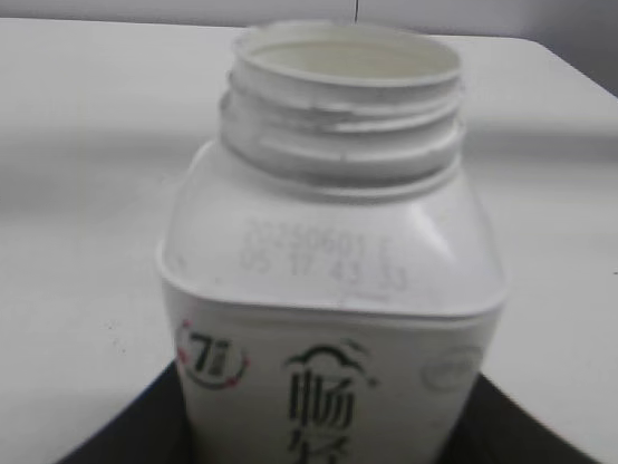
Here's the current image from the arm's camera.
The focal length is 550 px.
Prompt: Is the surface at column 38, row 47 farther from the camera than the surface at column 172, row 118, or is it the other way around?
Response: The surface at column 38, row 47.

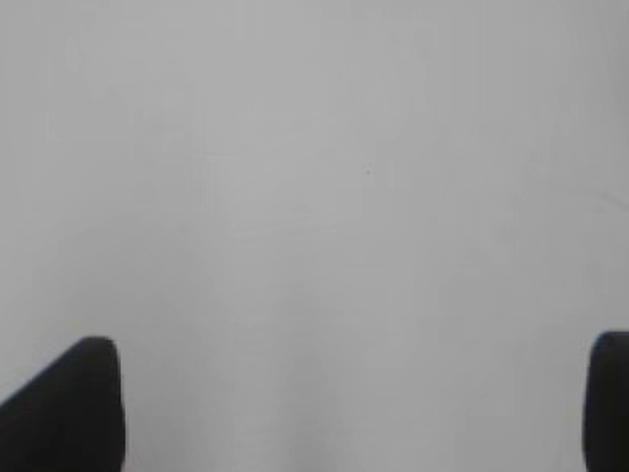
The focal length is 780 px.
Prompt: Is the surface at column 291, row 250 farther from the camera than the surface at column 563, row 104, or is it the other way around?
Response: The surface at column 563, row 104.

